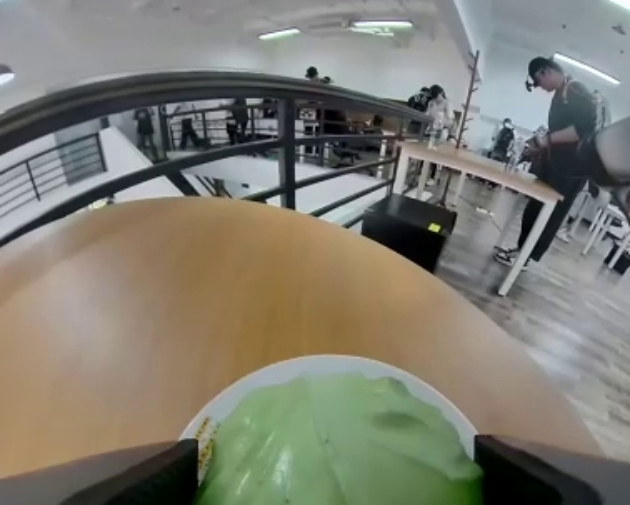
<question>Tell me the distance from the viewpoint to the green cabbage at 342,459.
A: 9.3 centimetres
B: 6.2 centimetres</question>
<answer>B</answer>
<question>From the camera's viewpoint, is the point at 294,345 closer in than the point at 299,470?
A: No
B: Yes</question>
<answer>A</answer>
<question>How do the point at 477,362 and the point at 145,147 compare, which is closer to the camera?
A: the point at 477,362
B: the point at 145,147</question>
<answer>A</answer>
